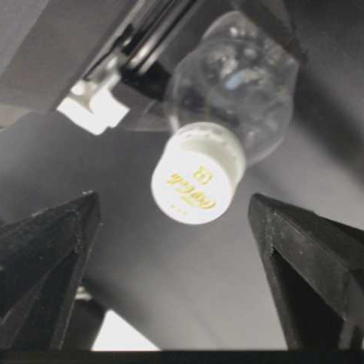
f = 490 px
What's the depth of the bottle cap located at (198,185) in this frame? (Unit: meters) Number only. 0.185
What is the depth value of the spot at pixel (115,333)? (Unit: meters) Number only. 0.536
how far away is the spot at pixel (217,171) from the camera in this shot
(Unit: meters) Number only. 0.181
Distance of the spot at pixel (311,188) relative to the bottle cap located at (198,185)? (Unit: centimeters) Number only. 22.3
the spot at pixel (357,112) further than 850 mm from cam No.
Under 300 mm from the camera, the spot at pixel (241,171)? Yes.
